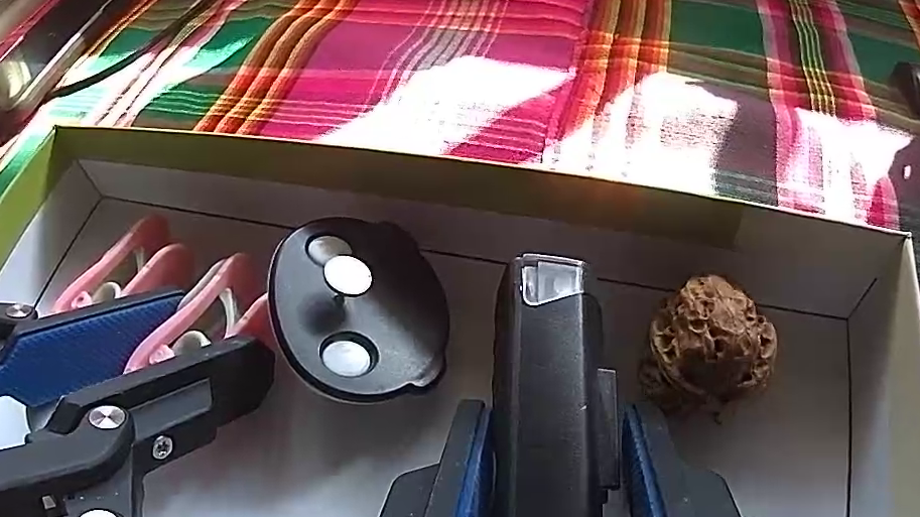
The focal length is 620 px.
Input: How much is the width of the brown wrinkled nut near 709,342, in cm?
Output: 2.5cm.
